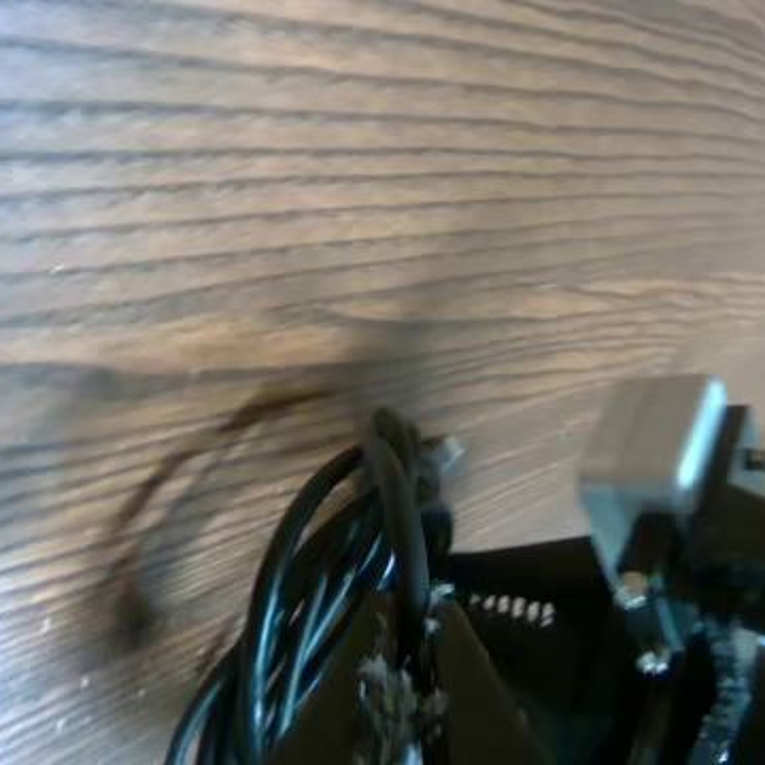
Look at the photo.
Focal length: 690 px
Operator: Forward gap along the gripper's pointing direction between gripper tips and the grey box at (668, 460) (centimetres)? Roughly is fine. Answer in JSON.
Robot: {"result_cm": 5}
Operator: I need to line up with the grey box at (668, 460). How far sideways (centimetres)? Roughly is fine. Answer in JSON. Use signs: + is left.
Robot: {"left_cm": -5}
